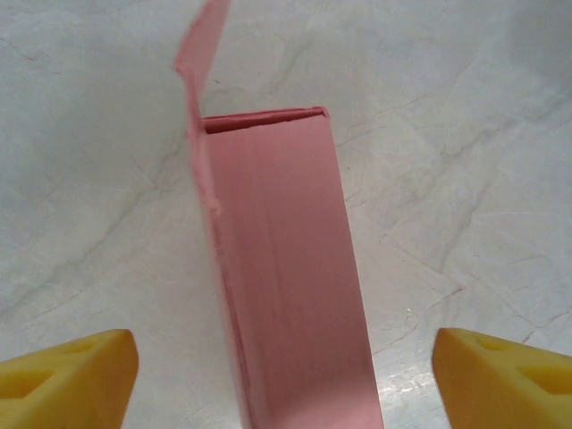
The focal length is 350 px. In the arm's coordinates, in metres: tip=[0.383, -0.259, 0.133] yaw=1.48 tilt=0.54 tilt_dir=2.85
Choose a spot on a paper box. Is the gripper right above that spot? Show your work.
Paper box: at (282, 278)
Spot straight below the gripper: (283, 346)
Error right in the picture ≈ 0.000 m
Error up in the picture ≈ 0.018 m
Picture right, in the arm's axes = (cos(yaw), sin(yaw)) = (cos(1.48), sin(1.48)) = (0.091, 0.996)
Picture up, in the arm's axes = (-sin(yaw), cos(yaw)) = (-0.996, 0.091)
Move = error right × picture right + error up × picture up = 0.000 × (0.091, 0.996) + 0.018 × (-0.996, 0.091) = (-0.018, 0.002) m
New position = tip + move = (0.383, -0.259) + (-0.018, 0.002) = (0.365, -0.257) m
Distance to move = √((-0.018)² + 0.002²) = 0.018 m
Lined up (within 0.02 m)? 0.018 < 0.02, so yes
